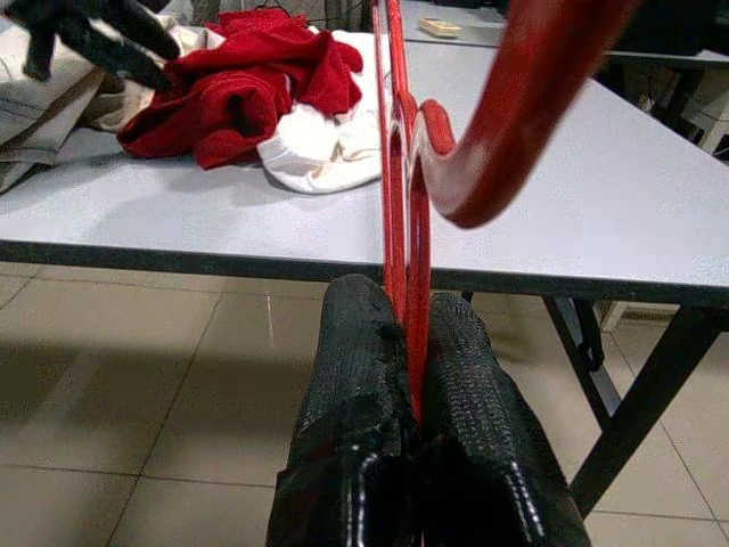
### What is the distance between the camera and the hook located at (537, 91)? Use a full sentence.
Measured from the camera, the hook located at (537, 91) is 5.1 centimeters away.

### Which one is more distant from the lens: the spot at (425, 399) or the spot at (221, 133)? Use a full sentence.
Comparing the spot at (221, 133) and the spot at (425, 399), the more distant object is the spot at (221, 133).

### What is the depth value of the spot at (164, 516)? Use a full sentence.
The z-distance from the camera to the spot at (164, 516) is 81.6 centimeters.

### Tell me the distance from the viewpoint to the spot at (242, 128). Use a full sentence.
The z-distance from the camera to the spot at (242, 128) is 35.2 centimeters.

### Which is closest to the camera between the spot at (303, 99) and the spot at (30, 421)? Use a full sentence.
Of the spot at (303, 99) and the spot at (30, 421), the shallower in depth is the spot at (303, 99).

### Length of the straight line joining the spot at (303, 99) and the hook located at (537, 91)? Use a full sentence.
The 3D distance between the spot at (303, 99) and the hook located at (537, 91) comes to 37.3 centimeters.

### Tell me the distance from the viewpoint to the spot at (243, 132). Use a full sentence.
The z-distance from the camera to the spot at (243, 132) is 35.4 centimeters.

